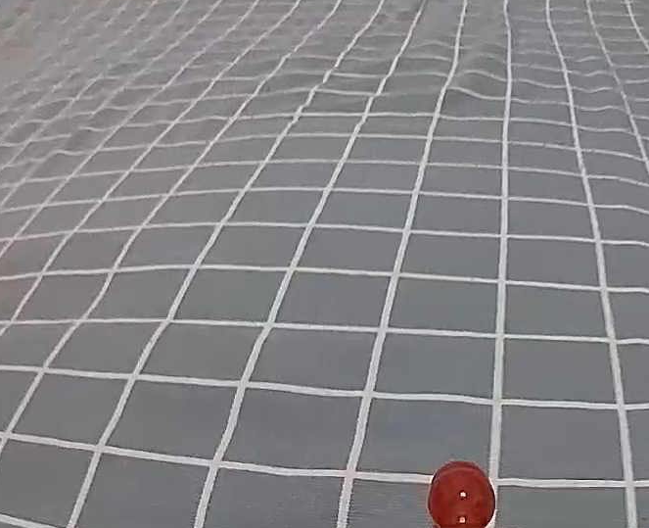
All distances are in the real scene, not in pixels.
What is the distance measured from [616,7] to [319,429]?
0.650 meters

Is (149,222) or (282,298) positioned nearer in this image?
(282,298)

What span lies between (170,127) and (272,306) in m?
0.241

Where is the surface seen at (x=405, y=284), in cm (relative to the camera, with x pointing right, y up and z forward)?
(3.8, -1.0, 28.0)

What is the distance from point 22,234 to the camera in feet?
1.202

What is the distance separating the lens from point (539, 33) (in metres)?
0.566

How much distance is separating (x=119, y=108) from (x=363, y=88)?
0.213 metres

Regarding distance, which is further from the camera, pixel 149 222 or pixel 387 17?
pixel 387 17

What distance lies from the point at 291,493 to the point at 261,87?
37.7 cm

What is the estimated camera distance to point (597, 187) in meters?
0.341

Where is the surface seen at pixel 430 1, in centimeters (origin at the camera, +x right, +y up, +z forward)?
(10.3, 30.8, 64.5)

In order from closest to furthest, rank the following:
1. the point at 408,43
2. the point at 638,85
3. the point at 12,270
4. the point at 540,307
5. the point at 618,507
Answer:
1. the point at 618,507
2. the point at 540,307
3. the point at 12,270
4. the point at 638,85
5. the point at 408,43

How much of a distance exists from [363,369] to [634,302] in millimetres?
134

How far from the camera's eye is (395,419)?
0.219m

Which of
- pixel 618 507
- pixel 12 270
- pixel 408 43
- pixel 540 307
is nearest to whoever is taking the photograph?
pixel 618 507

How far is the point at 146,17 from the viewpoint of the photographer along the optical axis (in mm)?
704

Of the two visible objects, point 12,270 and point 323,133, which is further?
point 323,133

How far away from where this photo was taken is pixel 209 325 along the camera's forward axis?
0.270m

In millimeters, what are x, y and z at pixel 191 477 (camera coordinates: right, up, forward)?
(-51, -74, 207)

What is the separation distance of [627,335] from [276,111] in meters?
0.309

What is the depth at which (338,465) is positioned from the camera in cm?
20.5

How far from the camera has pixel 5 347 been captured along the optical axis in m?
0.278

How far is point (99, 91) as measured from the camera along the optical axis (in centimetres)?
54.9
